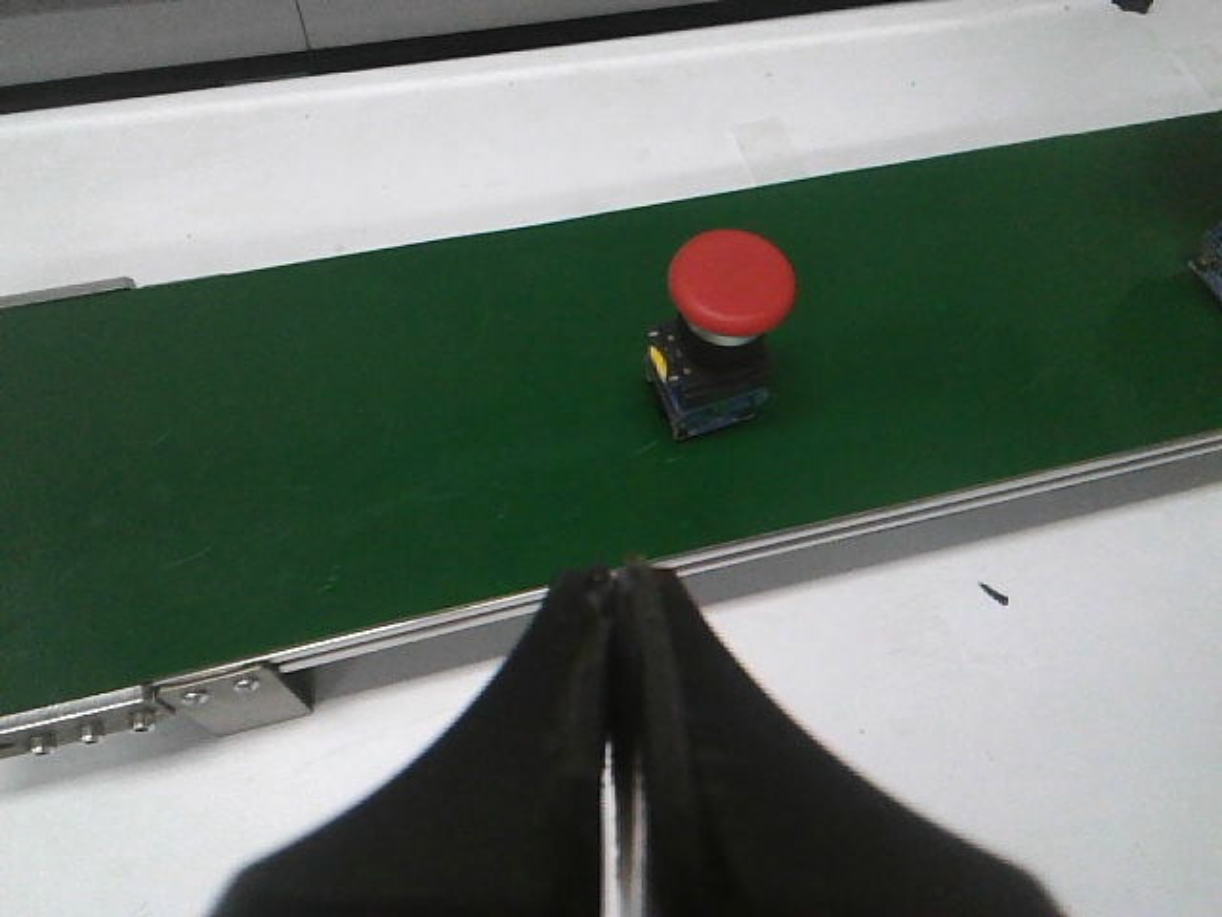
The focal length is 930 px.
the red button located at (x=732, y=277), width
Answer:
3.7 centimeters
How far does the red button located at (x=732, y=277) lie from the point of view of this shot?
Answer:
27.8 centimeters
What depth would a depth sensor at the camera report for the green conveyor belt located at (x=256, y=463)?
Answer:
31.8 centimeters
